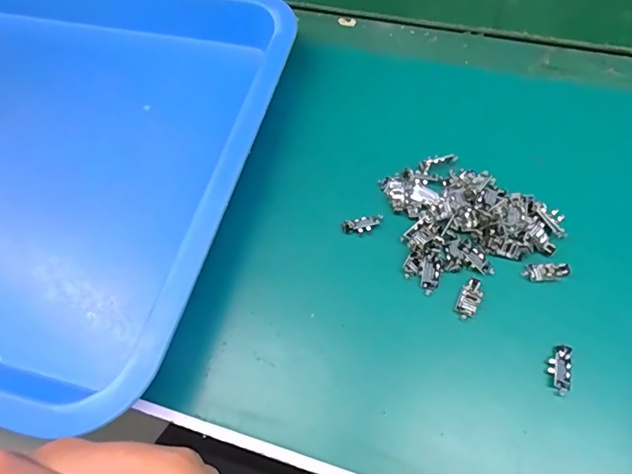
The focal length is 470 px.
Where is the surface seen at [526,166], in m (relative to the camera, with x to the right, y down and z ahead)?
(0.147, -0.049, 0.326)

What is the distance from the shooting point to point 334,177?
318mm

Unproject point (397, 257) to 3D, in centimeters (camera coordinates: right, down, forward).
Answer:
(5.1, 1.3, 29.6)

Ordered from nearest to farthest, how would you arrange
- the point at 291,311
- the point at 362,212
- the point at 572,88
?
1. the point at 291,311
2. the point at 362,212
3. the point at 572,88

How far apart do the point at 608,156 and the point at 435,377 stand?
198 mm

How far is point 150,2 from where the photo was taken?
42.9cm

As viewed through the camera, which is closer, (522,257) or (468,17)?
(522,257)

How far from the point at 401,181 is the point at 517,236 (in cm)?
8.1

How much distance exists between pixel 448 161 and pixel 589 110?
0.390 feet

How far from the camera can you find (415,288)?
287 millimetres

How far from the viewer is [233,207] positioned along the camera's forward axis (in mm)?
286

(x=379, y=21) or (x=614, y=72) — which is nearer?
(x=614, y=72)

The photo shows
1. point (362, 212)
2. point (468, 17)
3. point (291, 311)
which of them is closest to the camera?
point (291, 311)

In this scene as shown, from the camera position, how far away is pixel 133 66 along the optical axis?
40.3 cm

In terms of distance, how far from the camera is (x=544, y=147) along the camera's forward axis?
332mm

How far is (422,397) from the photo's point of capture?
27.9 centimetres

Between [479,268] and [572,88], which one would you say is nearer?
[479,268]

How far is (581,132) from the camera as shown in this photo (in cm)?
33.6

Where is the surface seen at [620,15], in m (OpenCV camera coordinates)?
(0.254, -0.185, 0.391)

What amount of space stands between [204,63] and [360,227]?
0.840 ft

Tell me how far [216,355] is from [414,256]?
13.4 centimetres

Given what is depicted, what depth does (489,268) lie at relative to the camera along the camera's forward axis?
0.286 metres

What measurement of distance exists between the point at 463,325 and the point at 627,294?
9.6 cm
